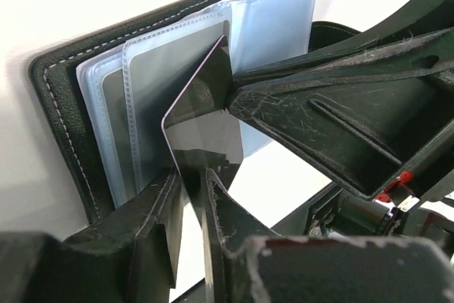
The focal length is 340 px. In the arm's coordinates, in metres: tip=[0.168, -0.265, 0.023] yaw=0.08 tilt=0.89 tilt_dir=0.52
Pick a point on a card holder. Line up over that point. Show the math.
Card holder: at (53, 80)
Spot straight below the gripper: (163, 158)
Offset right in the image ≈ -0.044 m
Offset up in the image ≈ 0.054 m
Image right, in the arm's axes = (cos(yaw), sin(yaw)) = (cos(0.08), sin(0.08)) = (0.997, 0.080)
Image up, in the arm's axes = (-sin(yaw), cos(yaw)) = (-0.080, 0.997)
Move = offset right * image right + offset up * image up = -0.044 * (0.997, 0.080) + 0.054 * (-0.080, 0.997) = (-0.048, 0.050) m
Target = tip + move = (0.168, -0.265) + (-0.048, 0.050) = (0.120, -0.215) m
Distance to move = sqrt((-0.048)^2 + 0.050^2) = 0.069 m
Lined up already (within 0.02 m)? 0.069 >= 0.02, so no
